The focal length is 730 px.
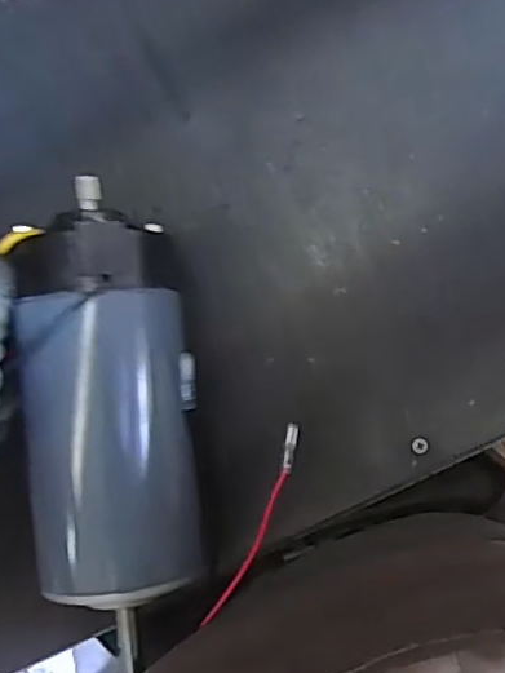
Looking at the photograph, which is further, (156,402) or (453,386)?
(453,386)

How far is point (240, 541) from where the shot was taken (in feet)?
1.130

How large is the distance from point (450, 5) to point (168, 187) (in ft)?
0.539

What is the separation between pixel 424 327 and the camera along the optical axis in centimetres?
36.5

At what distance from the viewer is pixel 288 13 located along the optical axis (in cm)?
37.1

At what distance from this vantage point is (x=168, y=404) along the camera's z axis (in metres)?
0.325

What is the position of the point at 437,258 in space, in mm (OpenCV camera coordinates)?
(92, -38, 365)

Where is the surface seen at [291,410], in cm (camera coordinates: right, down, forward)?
(2.0, 3.7, 36.4)

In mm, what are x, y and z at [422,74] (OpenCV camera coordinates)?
(84, -128, 367)

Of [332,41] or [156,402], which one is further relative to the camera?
[332,41]

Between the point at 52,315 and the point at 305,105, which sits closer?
the point at 52,315

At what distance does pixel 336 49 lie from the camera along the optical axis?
370mm

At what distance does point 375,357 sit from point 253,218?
0.092 m

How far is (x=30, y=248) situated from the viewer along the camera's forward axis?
312 mm

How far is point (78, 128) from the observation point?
0.374 meters

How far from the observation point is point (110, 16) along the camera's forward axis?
37.3cm

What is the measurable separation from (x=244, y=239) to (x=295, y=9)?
115mm

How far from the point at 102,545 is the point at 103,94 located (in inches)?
8.61

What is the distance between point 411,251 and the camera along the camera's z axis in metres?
0.365

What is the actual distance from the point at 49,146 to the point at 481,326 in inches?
9.36

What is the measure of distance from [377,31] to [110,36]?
0.132 m
